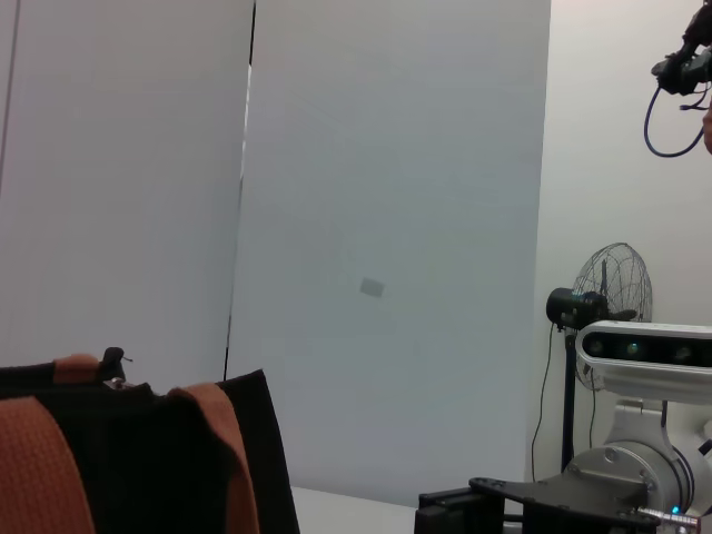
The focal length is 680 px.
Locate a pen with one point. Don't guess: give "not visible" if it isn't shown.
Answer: not visible
